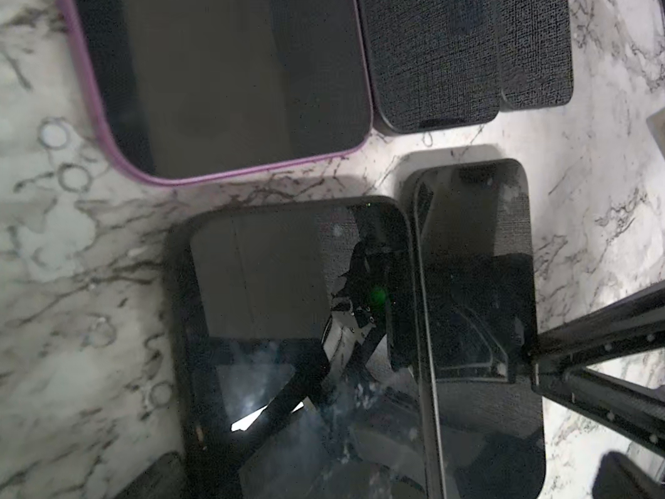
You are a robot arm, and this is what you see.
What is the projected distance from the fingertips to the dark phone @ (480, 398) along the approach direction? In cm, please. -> 5.7
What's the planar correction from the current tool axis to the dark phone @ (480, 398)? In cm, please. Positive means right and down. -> [3.7, 3.7]
